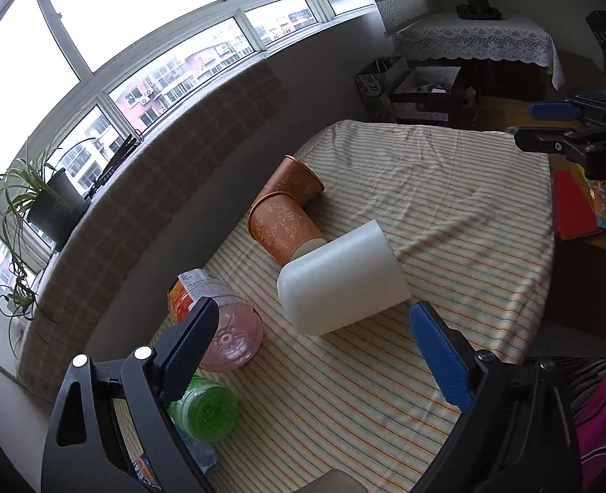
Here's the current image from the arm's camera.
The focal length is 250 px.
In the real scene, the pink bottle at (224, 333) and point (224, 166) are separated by 35cm, point to point.
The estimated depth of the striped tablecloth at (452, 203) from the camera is 24cm.
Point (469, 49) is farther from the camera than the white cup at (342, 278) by 40cm.
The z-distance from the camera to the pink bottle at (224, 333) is 21cm.
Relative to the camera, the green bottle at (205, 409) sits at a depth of 18cm.
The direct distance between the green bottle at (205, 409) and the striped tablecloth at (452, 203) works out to 32cm.
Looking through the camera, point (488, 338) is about 15cm away.
